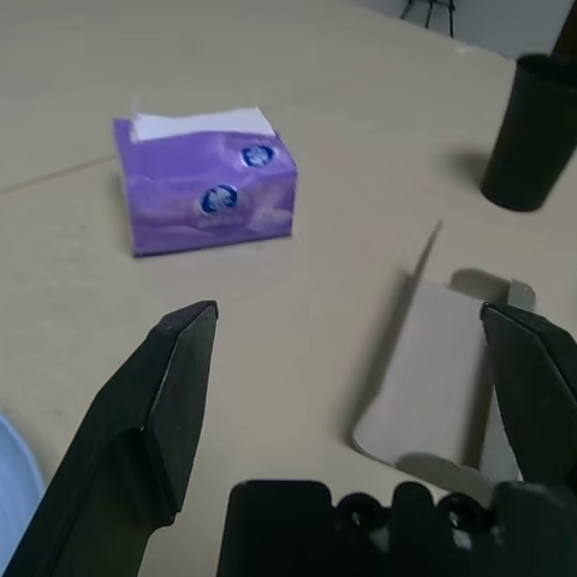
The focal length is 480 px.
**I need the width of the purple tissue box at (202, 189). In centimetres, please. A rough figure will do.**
The purple tissue box at (202, 189): about 8 centimetres.

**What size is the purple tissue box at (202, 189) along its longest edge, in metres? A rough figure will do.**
Somewhere around 0.11 metres.

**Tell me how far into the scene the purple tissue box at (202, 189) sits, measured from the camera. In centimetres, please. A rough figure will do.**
It's 31 centimetres away.

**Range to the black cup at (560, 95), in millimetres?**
I'd estimate 352 millimetres.

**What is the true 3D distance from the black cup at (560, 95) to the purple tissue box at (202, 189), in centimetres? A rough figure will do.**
It's about 27 centimetres.

